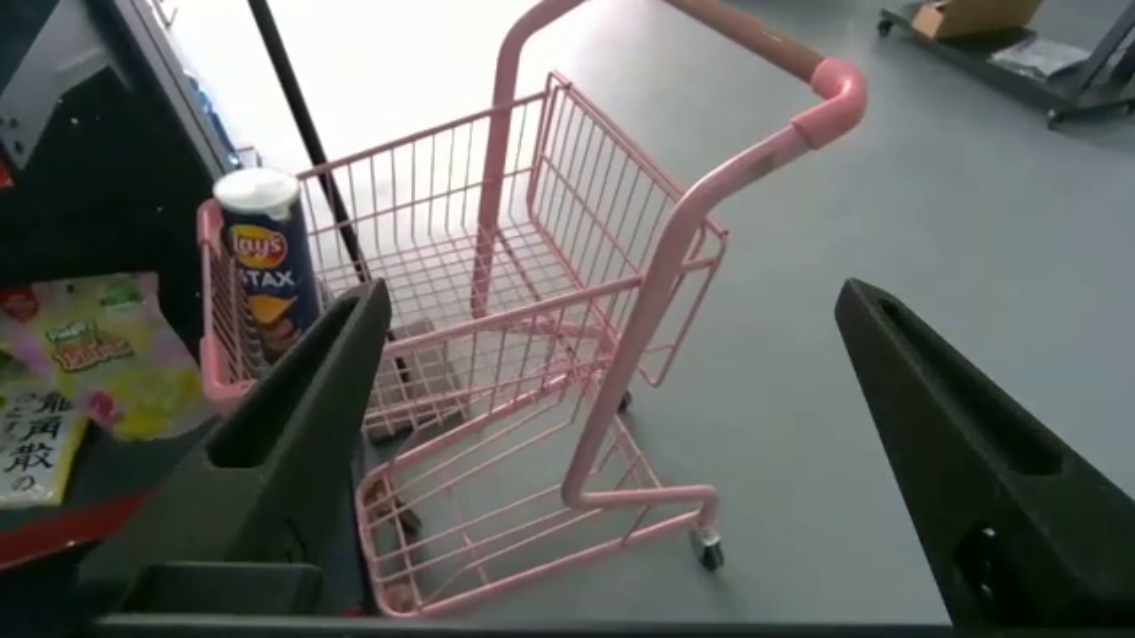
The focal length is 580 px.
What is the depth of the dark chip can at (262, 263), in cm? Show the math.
Physical size ≈ 6.6 cm
Edge pixels: (237, 270), (309, 251)
Size in the image = √((309 − 237)² + (270 − 251)²) = 74 px
Distance = focal length × physical size ÷ size in the image = 580 × 6.6 ÷ 74 = 51.7 cm
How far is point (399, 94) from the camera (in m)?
2.545
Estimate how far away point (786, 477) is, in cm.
129.6
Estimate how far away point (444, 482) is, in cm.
120.9
